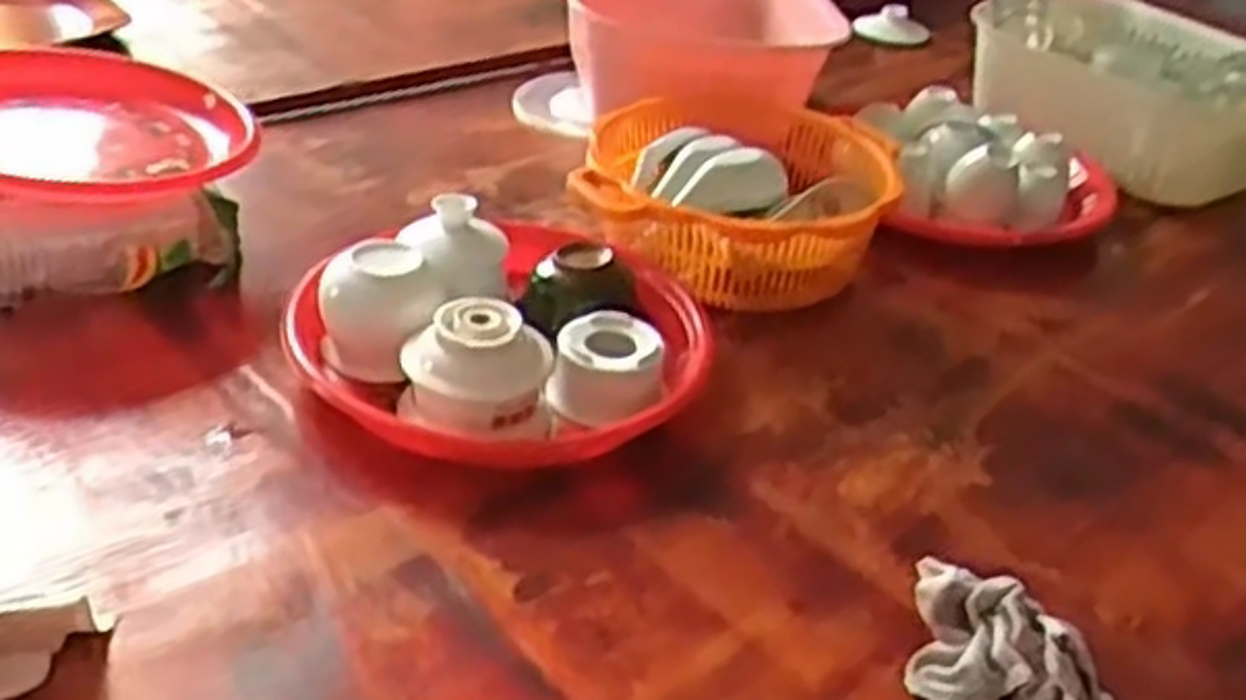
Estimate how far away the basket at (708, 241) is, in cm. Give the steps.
Endpoints: (566, 187), (904, 187)
Actual size: about 24.2 cm
Size in pixels = 904 - 566 = 338 px
Focal length: about 1300 px
Distance = focal length * actual size / size in pixels = 1300 * 24.2 / 338 = 93.1 cm
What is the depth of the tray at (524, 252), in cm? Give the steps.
Endpoints: (280, 339), (714, 339)
Actual size: about 25.7 cm
Size in pixels = 714 - 280 = 434 px
Distance = focal length * actual size / size in pixels = 1300 * 25.7 / 434 = 77.0 cm
